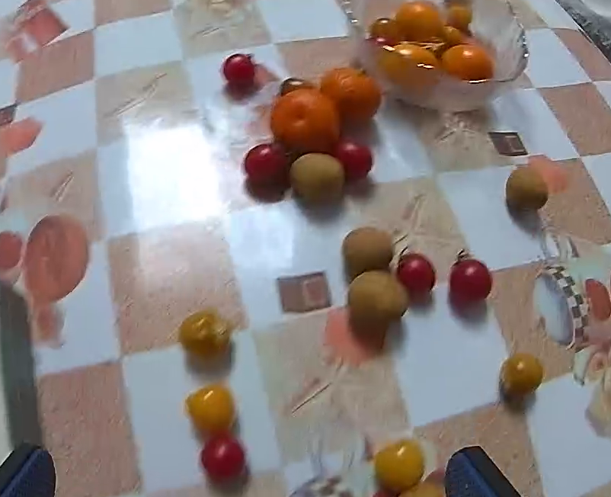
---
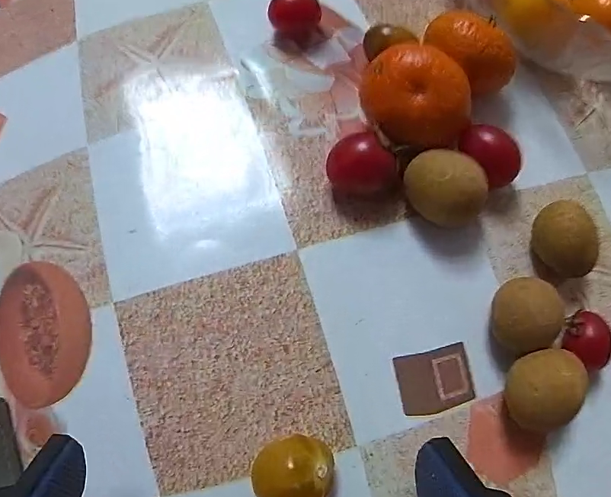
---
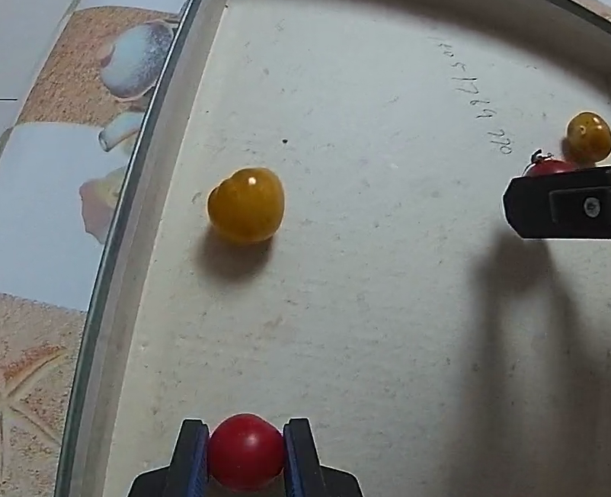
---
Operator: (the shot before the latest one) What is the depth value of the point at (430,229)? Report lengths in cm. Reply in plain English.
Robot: About 15.8 centimetres from the camera.
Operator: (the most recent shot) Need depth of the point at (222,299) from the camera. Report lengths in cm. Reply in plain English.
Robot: Depth: 13.8 centimetres.
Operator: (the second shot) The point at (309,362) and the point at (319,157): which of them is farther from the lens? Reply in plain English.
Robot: The point at (319,157) is the farther one.
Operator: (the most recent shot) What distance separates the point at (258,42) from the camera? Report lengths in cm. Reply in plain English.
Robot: 17.6 centimetres, roughly.
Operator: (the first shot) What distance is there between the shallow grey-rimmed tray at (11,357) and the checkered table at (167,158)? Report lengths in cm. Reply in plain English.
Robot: Looks like 14.0 centimetres.
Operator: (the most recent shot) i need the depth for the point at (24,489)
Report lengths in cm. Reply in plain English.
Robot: The depth is 10.7 centimetres.
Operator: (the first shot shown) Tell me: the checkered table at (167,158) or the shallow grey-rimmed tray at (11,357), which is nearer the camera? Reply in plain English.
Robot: Pretty sure it's the shallow grey-rimmed tray.
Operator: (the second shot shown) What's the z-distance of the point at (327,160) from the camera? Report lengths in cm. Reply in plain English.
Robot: Depth: 15.3 centimetres.
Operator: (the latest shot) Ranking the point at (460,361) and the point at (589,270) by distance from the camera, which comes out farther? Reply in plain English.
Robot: My answer is the point at (589,270).
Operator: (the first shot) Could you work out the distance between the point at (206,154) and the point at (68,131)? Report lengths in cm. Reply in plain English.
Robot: About 9.5 centimetres apart.
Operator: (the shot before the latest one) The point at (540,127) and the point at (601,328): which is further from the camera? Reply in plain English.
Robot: The more distant is the point at (540,127).
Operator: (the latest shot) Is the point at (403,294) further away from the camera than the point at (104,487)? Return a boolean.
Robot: true
